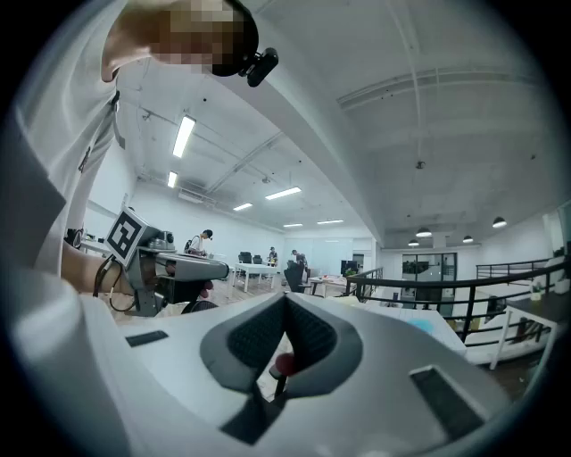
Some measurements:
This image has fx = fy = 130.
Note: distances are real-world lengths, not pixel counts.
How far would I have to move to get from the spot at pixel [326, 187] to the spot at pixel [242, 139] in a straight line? About 2.86m.
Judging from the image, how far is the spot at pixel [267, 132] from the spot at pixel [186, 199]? About 3.86m.
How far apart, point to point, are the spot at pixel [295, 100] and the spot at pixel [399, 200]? About 4.59m.
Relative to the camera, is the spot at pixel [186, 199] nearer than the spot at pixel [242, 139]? No.
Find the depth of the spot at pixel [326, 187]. About 4.14m.
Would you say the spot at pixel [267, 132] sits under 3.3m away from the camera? Yes.
